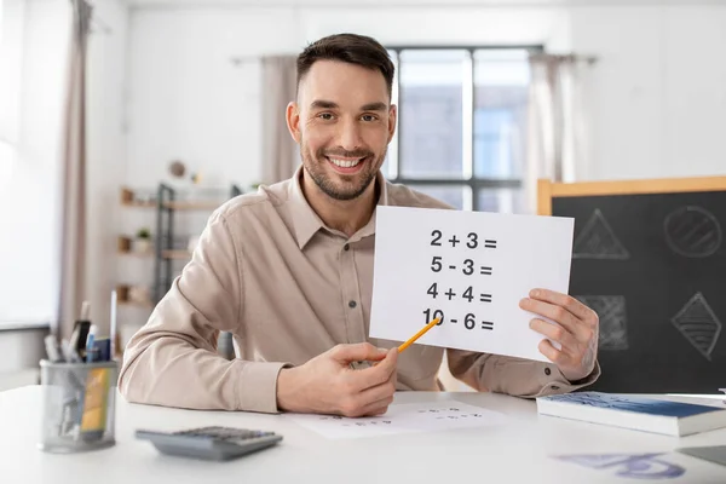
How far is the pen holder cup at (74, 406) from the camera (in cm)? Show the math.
Edge pixels: (80, 362), (79, 451)
True size ≈ 9.9 cm
Size in the image = sqrt((80 - 79)^2 + (451 - 362)^2) = 89 px
Focal length ≈ 660 px
Depth = focal length * true size / size in the image = 660 * 9.9 / 89 = 73.4 cm
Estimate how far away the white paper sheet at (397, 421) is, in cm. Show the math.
Edge pixels: (307, 428), (496, 411)
True size ≈ 27.6 cm
Size in the image = sqrt((496 - 307)^2 + (428 - 411)^2) = 190 px
Depth = focal length * true size / size in the image = 660 * 27.6 / 190 = 95.9 cm
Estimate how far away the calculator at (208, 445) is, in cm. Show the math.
Edge pixels: (138, 439), (282, 439)
True size ≈ 15.5 cm
Size in the image = 282 - 138 = 144 px
Depth = focal length * true size / size in the image = 660 * 15.5 / 144 = 71.0 cm
